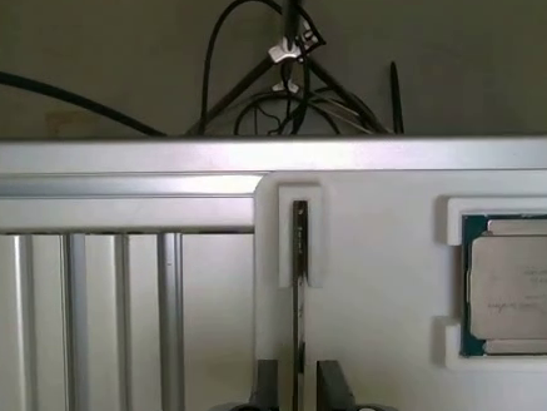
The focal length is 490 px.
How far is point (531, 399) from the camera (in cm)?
19.0
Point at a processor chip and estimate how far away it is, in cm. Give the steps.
Location: (526, 263)
Endpoints: (525, 216), (525, 353)
Size in pixels = 353 − 216 = 137 px
Real size ≈ 5.1 cm
Distance = focal length × real size ÷ size in pixels = 490 × 5.1 ÷ 137 = 18.2 cm
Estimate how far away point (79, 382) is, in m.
0.203
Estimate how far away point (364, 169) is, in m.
0.193
